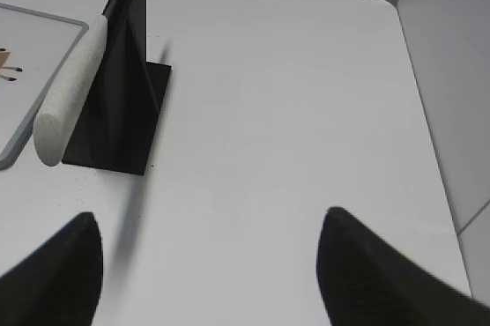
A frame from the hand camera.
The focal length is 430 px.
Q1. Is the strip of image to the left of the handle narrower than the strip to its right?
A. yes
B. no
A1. A.

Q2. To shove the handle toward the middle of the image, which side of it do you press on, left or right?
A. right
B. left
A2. B.

